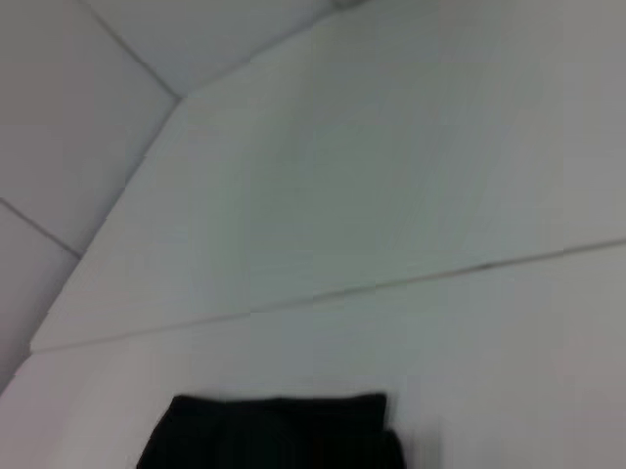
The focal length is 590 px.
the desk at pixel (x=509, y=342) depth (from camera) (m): 0.37
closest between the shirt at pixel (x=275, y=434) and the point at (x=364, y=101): shirt at pixel (x=275, y=434)
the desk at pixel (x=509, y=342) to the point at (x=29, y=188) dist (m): 0.81
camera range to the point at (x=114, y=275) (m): 0.83
